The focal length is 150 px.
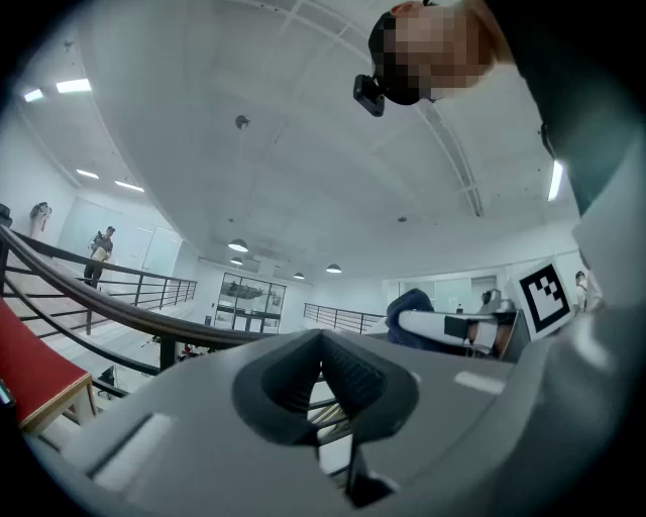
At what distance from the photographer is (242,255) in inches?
247.73

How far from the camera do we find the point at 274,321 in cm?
763.3

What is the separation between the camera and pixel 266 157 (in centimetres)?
233.3

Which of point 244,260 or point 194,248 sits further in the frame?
point 244,260

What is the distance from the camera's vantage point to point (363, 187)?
278.9 cm

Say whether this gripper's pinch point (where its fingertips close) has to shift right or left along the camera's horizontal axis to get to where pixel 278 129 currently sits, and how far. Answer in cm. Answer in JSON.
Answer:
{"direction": "left", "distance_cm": 65.1}

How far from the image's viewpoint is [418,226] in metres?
3.65

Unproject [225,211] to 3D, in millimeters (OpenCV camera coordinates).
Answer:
(-2885, -1417, 4072)

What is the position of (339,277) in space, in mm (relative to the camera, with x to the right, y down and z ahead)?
(772, 797, 6442)

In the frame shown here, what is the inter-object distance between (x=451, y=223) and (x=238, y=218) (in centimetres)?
597.2

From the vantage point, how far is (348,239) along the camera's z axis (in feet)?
16.22

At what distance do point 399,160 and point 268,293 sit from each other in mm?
7723

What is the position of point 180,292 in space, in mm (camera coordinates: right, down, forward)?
(-4613, 1107, 3894)

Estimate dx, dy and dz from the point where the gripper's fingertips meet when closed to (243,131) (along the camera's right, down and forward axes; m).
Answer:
(-1.203, -2.008, 1.696)

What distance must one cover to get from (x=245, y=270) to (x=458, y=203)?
801.1 cm

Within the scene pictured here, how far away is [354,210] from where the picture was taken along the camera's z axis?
3520mm

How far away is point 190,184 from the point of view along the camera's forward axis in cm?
233.9

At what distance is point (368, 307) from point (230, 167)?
18.586ft

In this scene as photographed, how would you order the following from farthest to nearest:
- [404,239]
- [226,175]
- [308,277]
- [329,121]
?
[308,277], [404,239], [226,175], [329,121]

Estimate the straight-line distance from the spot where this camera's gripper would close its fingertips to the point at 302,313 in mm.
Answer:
8512

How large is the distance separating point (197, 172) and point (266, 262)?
163.61 inches

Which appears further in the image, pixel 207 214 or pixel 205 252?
pixel 205 252

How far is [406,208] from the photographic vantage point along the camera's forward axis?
10.187 feet

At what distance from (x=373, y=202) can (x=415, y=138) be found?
1.60m

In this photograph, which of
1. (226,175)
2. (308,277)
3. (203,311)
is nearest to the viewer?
(226,175)

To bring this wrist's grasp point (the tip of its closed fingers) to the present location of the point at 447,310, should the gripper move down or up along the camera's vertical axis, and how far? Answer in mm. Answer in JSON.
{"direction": "down", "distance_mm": 1606}

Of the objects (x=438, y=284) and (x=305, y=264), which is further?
(x=305, y=264)
